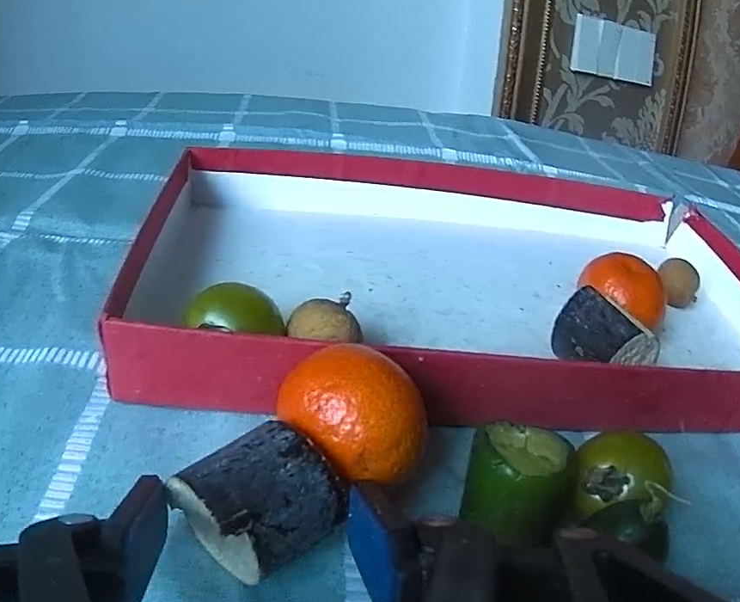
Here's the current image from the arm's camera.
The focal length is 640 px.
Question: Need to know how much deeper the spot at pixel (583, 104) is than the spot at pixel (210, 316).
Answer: About 28.9in

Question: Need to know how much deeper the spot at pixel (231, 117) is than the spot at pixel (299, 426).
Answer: About 15.8in

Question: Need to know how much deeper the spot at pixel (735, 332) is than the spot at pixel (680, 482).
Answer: About 4.2in

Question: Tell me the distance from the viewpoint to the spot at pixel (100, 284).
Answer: About 10.8in

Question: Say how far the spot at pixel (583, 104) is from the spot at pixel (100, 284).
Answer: About 34.2in

